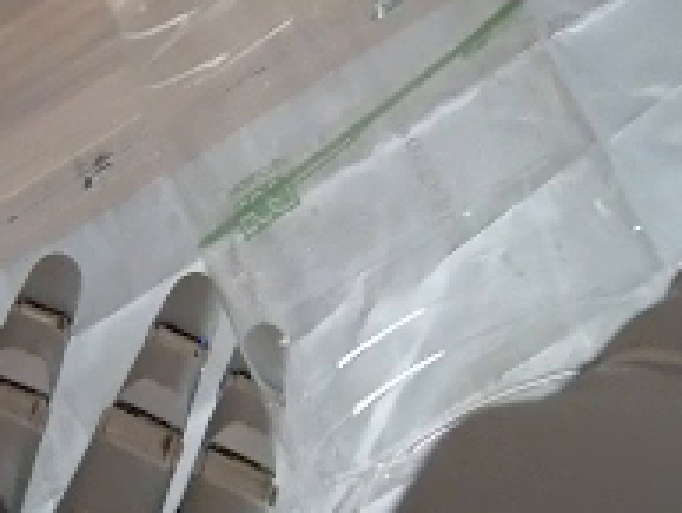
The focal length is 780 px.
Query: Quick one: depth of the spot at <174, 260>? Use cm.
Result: 66.1
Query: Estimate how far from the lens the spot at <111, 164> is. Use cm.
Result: 40.1
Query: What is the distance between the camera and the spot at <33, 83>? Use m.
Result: 0.187
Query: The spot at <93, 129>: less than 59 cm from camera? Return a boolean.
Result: True
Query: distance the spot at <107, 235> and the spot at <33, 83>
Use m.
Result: 0.477
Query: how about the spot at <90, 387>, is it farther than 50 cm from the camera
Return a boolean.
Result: True
